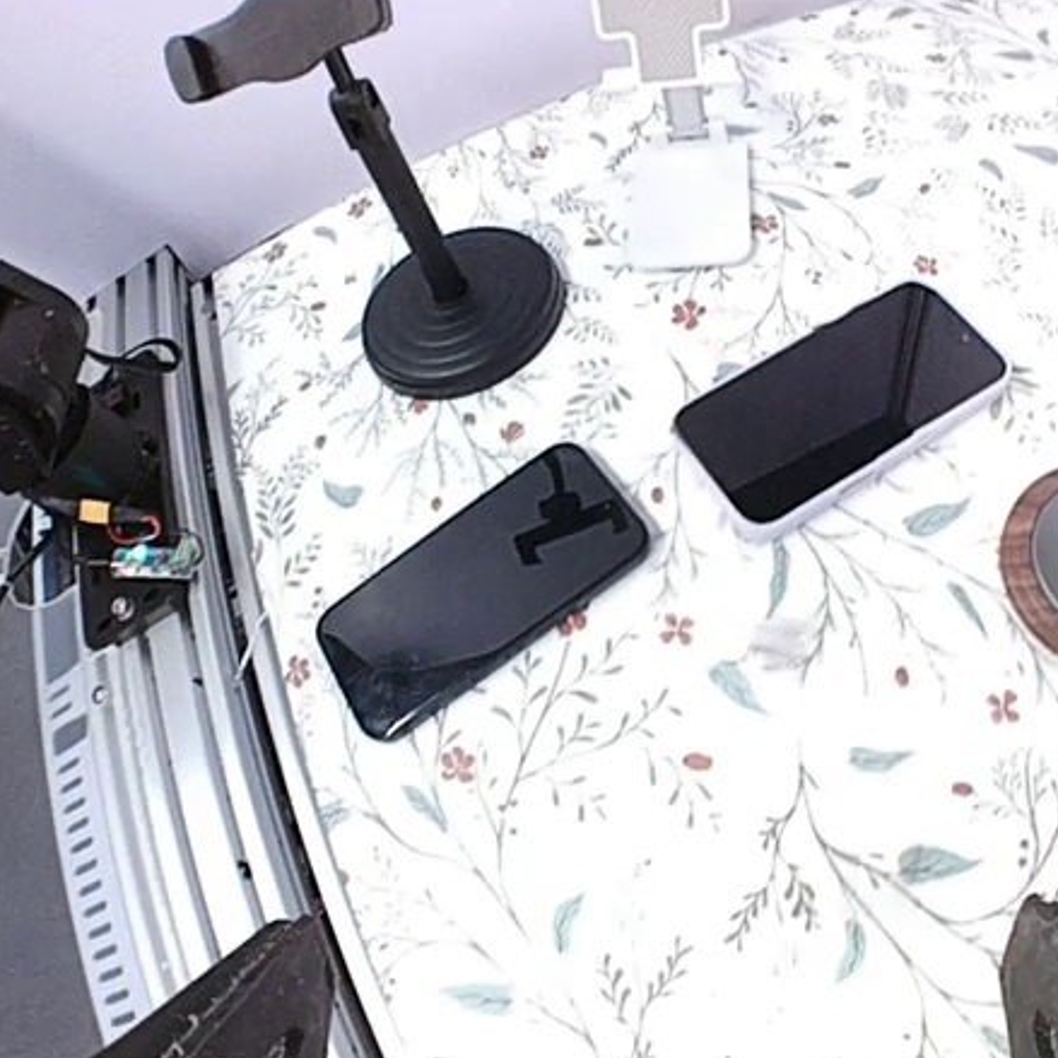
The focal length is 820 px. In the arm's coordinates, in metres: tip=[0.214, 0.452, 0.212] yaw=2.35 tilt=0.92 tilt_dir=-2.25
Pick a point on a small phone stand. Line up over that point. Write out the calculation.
Small phone stand: pixel (690, 179)
Where the gripper would land: (750, 948)
Gap right in the image ~ -0.002 m
Gap up in the image ~ 0.389 m
Image right, in the arm's axes = (cos(yaw), sin(yaw)) = (cos(2.35), sin(2.35)) = (-0.703, 0.711)
Image up, in the arm's axes = (-sin(yaw), cos(yaw)) = (-0.711, -0.703)
Move = gap right * image right + gap up * image up = -0.002 * (-0.703, 0.711) + 0.389 * (-0.711, -0.703) = (-0.275, -0.275) m
New position = tip + move = (0.214, 0.452) + (-0.275, -0.275) = (-0.061, 0.177) m
Distance to move = sqrt((-0.275)**2 + (-0.275)**2) = 0.389 m
Lined up before moving (within 0.02 m)? 0.389 >= 0.02, so no
